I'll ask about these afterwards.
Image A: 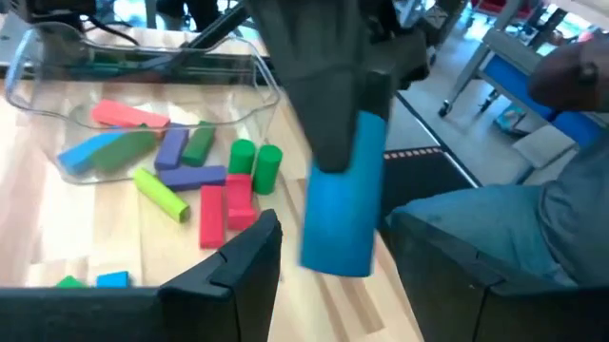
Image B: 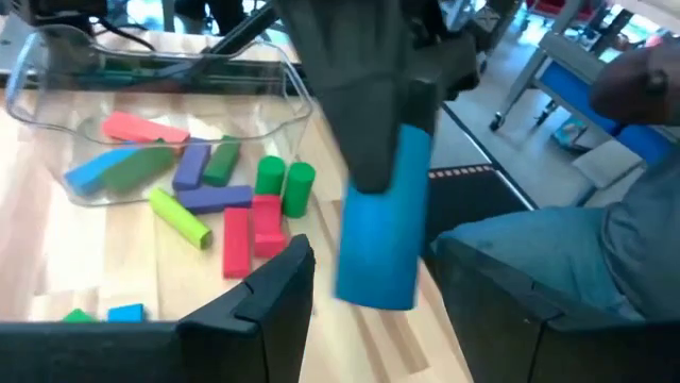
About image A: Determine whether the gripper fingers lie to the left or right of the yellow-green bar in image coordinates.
right
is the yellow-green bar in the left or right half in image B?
left
